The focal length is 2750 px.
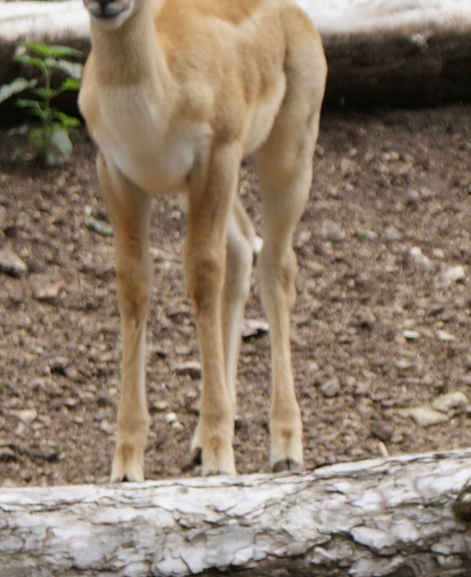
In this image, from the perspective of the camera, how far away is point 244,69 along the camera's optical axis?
32.4ft

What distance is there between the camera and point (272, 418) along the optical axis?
10483 millimetres

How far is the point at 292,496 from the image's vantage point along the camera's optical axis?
7683 millimetres

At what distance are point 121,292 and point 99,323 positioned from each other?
266 cm

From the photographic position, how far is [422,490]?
304 inches

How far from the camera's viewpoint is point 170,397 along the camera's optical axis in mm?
11653

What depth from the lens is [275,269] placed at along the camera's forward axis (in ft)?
35.9

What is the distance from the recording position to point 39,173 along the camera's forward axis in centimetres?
1415

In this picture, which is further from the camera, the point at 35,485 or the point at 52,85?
the point at 52,85

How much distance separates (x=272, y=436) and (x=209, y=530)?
3.02 m

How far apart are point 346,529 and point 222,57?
263 centimetres

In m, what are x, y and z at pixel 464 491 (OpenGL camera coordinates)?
(0.63, -0.56, -7.56)

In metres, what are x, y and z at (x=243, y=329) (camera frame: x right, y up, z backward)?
(0.04, -0.19, -12.77)

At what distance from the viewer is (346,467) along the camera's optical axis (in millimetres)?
7991

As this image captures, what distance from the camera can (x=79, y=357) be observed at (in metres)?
12.0

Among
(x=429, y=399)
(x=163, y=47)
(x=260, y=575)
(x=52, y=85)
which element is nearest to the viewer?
(x=260, y=575)

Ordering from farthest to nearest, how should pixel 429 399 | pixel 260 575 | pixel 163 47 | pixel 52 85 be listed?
pixel 52 85 > pixel 429 399 > pixel 163 47 > pixel 260 575

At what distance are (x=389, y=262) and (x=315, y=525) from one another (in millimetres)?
6138

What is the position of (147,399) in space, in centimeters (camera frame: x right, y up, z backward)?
(-37, -46, -1148)

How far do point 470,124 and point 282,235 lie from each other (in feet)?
16.6

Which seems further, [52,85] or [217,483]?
[52,85]

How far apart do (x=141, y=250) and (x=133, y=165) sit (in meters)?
0.57

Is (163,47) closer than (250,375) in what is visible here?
Yes
